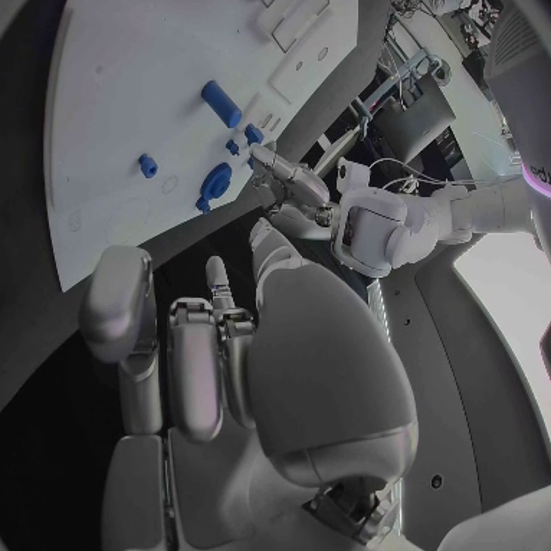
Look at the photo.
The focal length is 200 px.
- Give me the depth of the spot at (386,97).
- 1148 millimeters
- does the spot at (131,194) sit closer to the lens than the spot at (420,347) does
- yes
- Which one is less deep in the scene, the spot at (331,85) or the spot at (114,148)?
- the spot at (114,148)
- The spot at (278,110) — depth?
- 273 millimeters
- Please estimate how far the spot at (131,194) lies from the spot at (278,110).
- 239 millimeters
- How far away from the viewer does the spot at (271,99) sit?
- 238 millimeters
